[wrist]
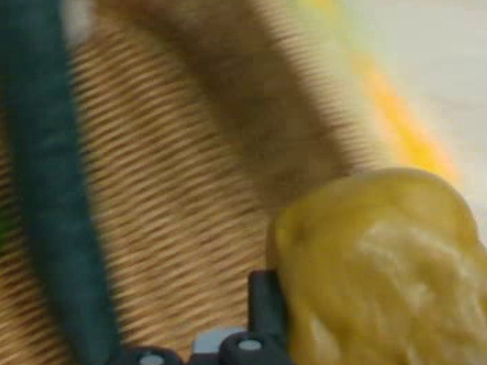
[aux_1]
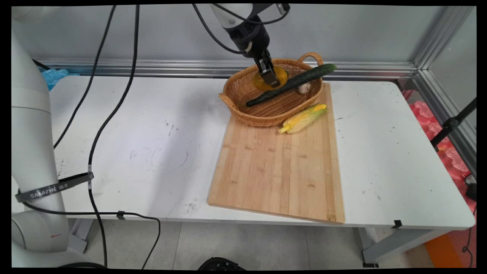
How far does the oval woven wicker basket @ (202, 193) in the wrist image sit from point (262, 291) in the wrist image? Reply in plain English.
Point (262, 291) in the wrist image and the oval woven wicker basket @ (202, 193) in the wrist image are 23.7 cm apart.
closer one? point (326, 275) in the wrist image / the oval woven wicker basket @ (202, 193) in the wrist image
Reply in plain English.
For point (326, 275) in the wrist image versus the oval woven wicker basket @ (202, 193) in the wrist image, closer to the camera is point (326, 275) in the wrist image.
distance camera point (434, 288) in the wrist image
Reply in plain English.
In camera coordinates, point (434, 288) in the wrist image has a depth of 15.6 cm.
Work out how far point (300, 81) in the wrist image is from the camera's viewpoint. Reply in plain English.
In camera coordinates, point (300, 81) in the wrist image has a depth of 36.0 cm.
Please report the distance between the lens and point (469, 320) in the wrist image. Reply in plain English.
The picture puts point (469, 320) in the wrist image at a depth of 15.4 cm.
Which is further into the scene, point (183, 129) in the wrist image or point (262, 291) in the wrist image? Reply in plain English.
Of point (183, 129) in the wrist image and point (262, 291) in the wrist image, the more remote from the camera is point (183, 129) in the wrist image.
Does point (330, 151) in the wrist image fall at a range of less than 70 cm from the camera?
Yep.
